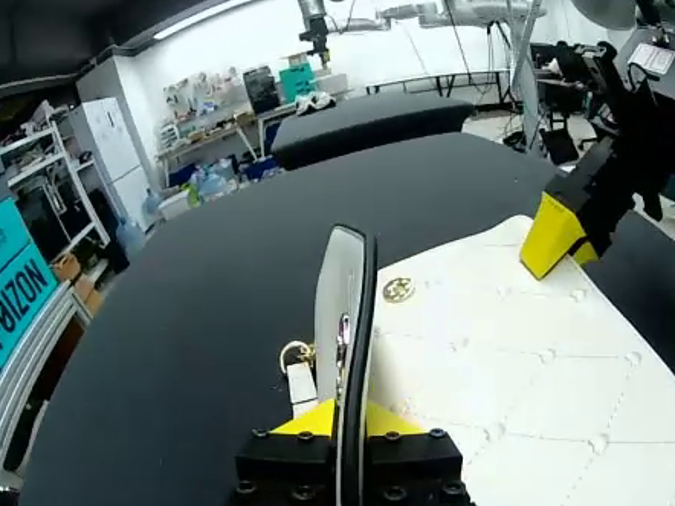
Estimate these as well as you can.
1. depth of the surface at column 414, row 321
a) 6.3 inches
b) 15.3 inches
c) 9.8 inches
a) 6.3 inches
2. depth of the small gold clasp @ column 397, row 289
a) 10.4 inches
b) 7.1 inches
b) 7.1 inches
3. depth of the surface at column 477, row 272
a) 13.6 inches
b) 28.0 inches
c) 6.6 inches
c) 6.6 inches
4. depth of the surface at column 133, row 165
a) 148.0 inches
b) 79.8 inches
a) 148.0 inches
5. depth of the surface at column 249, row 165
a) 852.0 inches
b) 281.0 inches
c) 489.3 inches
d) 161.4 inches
d) 161.4 inches
